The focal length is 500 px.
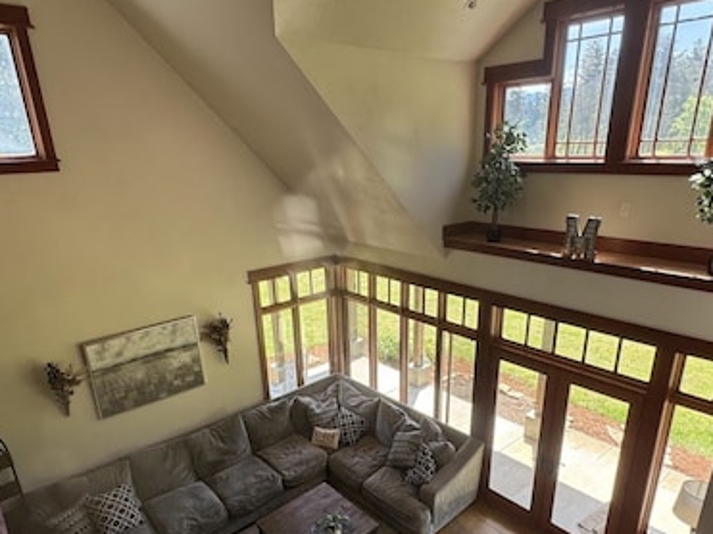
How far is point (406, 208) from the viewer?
4777mm

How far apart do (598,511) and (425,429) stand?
188 cm

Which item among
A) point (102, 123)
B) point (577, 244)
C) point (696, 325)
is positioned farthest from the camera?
point (102, 123)

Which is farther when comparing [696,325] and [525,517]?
[525,517]

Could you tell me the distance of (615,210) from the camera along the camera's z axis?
4.16 m

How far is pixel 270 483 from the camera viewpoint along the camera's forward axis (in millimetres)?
5217

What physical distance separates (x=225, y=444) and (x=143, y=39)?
166 inches

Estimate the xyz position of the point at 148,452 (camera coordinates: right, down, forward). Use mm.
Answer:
(-2226, 2016, 5245)

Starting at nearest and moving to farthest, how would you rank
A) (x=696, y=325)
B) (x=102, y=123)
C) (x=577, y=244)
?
(x=696, y=325) → (x=577, y=244) → (x=102, y=123)

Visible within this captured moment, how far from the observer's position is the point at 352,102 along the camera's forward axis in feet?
13.2

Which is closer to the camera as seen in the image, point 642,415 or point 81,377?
point 642,415

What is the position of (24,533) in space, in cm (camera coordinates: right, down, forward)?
(-299, 241, 431)

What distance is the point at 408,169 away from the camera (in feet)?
15.1

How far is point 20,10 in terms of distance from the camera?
4.40 m

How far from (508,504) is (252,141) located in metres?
4.76

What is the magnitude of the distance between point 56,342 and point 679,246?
5461 mm

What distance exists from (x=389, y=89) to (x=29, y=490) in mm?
4967

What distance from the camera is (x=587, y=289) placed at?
162 inches

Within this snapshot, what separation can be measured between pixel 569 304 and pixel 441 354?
1.82 meters

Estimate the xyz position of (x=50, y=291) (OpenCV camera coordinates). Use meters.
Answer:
(-2.84, 0.26, 4.75)

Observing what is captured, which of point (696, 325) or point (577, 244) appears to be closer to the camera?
point (696, 325)

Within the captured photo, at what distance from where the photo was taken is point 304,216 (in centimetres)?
635

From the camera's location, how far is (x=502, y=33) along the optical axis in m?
4.65
